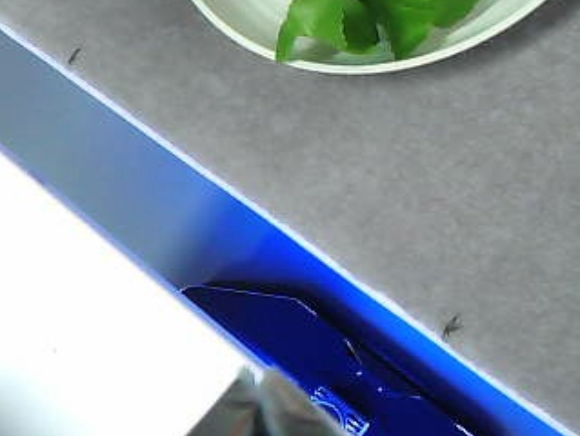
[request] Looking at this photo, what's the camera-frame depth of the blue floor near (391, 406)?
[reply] 946 mm
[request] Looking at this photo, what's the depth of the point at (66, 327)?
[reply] 366 mm
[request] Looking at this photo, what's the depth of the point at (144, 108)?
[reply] 380 mm
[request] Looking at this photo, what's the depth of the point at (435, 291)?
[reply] 326 mm
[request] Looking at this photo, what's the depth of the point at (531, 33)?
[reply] 336 mm
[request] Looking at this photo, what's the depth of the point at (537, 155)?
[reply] 325 mm
